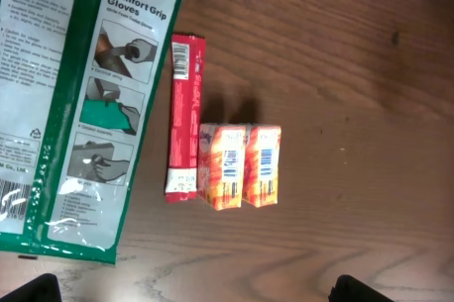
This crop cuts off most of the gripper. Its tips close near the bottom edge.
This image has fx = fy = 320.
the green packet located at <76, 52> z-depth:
0.26 metres.
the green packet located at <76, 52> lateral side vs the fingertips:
Left.
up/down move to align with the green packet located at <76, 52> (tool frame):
Up 0.05 metres.
